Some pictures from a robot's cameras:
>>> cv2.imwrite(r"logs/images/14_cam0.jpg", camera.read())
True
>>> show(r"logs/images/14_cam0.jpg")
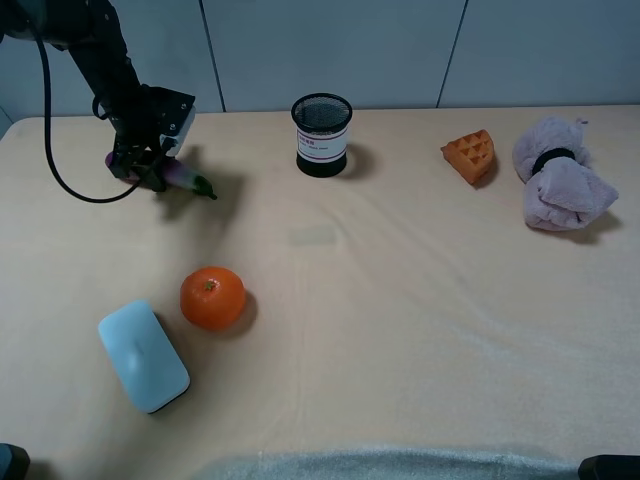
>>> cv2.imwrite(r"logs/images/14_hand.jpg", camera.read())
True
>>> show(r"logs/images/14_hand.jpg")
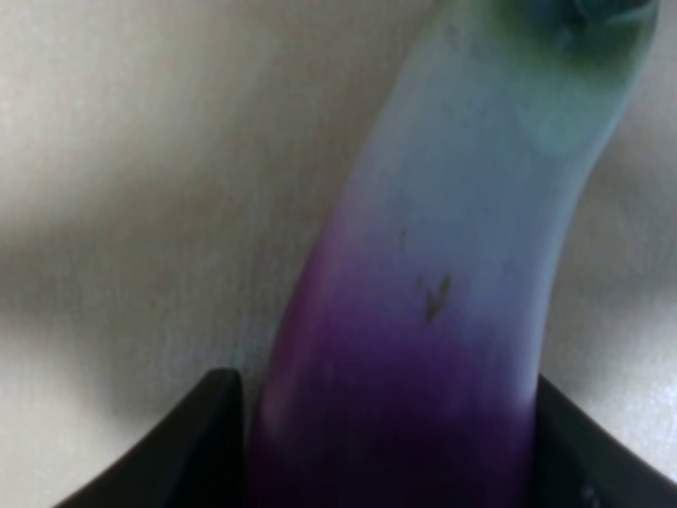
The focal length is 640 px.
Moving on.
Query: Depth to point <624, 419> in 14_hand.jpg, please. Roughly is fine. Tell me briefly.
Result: Around 0.12 m.
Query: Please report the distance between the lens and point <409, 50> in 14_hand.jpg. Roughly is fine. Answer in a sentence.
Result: It's roughly 0.11 m from the lens.
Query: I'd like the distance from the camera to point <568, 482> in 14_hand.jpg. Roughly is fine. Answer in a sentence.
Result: I'd say 0.09 m.
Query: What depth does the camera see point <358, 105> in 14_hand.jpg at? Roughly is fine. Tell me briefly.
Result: Roughly 0.11 m from the viewpoint.
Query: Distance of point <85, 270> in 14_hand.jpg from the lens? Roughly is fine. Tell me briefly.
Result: Looks like 0.12 m.
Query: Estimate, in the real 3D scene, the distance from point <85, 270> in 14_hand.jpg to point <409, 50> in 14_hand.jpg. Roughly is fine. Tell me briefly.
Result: Roughly 0.07 m in a straight line.
